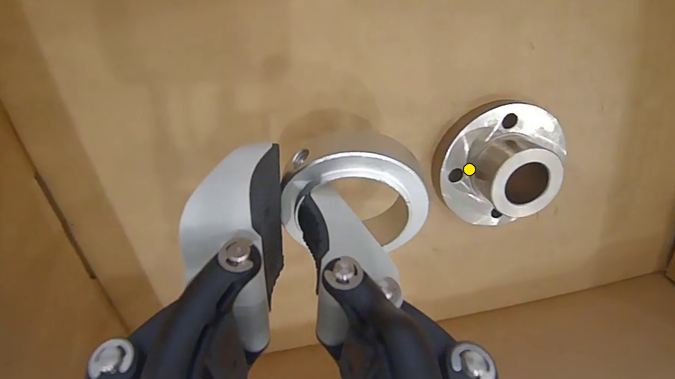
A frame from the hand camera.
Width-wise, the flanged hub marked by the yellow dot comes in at 0.056 m.
